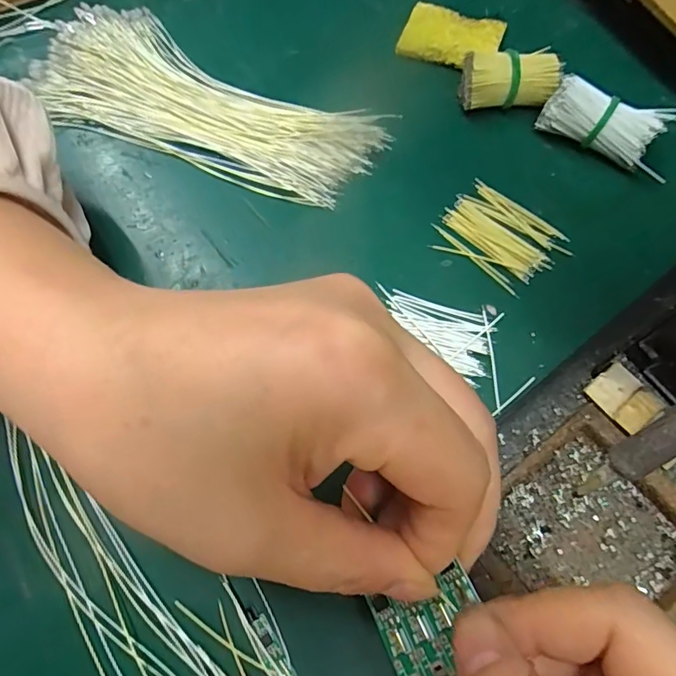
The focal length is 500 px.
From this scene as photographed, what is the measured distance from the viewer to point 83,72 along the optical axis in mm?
278

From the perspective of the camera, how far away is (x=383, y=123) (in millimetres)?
261

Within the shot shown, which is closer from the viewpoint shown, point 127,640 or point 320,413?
point 320,413

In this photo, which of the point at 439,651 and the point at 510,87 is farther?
the point at 510,87

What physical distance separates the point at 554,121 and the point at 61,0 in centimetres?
30.3

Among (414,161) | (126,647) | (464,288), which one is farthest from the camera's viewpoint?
(414,161)

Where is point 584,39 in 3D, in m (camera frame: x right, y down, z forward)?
(0.143, -0.174, 0.293)

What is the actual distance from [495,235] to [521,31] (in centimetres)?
13.9

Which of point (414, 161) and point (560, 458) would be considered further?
point (414, 161)

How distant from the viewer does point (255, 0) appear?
30.7 cm

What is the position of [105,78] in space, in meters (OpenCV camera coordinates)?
(-0.129, -0.144, 0.278)

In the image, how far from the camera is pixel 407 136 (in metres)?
0.264

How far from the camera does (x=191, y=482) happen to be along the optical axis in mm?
102

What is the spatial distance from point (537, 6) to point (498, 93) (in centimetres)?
9.0

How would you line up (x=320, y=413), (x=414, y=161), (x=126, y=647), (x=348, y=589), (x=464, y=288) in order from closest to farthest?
(x=320, y=413)
(x=348, y=589)
(x=126, y=647)
(x=464, y=288)
(x=414, y=161)

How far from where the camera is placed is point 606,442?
0.634 ft

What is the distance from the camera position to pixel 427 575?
5.18 inches

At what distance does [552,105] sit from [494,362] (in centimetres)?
13.2

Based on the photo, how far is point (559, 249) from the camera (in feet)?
0.783

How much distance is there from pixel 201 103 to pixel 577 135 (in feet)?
0.639

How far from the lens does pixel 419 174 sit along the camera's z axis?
0.842ft

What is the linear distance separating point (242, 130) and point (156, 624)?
22.8 centimetres

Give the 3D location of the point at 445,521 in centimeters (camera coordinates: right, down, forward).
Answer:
(2.5, 4.3, 11.7)
